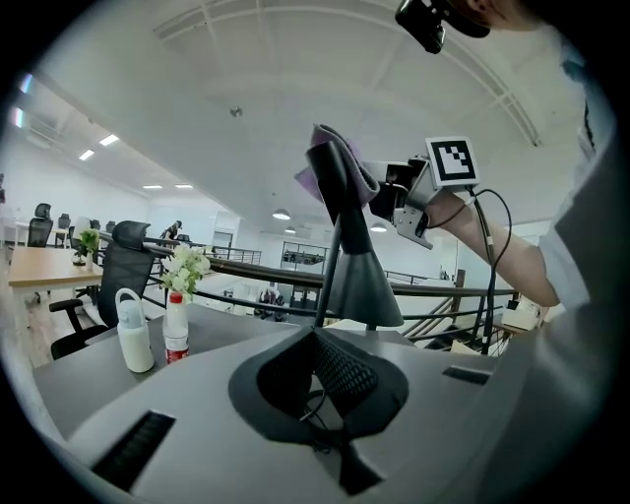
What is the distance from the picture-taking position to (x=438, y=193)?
0.155m

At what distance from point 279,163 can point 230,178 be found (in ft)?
4.059

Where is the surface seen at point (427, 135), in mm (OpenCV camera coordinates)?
(1997, -2079, 1840)

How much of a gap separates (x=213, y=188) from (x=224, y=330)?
11.128 feet

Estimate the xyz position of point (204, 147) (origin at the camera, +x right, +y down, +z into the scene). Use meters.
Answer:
(-1.991, -1.891, 1.959)

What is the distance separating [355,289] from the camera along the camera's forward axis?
0.194 metres

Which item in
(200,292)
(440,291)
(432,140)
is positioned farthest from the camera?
(440,291)

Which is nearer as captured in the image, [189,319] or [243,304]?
[189,319]

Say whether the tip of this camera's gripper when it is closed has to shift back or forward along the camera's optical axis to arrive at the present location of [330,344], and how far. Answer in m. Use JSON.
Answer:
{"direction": "back", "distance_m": 0.023}

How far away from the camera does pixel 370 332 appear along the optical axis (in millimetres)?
745

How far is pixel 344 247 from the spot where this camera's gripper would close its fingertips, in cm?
11.8

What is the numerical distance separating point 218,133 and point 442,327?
5.831 meters

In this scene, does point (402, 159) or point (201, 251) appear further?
point (402, 159)

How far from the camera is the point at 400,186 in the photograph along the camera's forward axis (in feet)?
0.607

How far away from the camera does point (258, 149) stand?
285.5cm

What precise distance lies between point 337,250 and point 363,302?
0.079 m

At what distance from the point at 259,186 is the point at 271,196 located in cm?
58.6

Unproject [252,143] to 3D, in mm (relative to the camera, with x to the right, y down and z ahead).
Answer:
(-1375, -2398, 2685)

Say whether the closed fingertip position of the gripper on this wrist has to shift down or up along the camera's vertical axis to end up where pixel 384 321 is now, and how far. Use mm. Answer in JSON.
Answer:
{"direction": "down", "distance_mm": 40}

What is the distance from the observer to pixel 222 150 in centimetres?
236.3

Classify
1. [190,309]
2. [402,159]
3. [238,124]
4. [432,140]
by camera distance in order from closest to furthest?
[432,140]
[190,309]
[238,124]
[402,159]

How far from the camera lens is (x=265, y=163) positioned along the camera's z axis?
3329mm

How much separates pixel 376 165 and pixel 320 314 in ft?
0.711

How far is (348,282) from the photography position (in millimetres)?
200

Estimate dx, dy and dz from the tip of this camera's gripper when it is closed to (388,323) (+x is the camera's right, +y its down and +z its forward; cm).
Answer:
(9.1, 4.4, 6.8)

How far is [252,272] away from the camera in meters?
0.796

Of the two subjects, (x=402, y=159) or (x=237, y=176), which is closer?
(x=402, y=159)
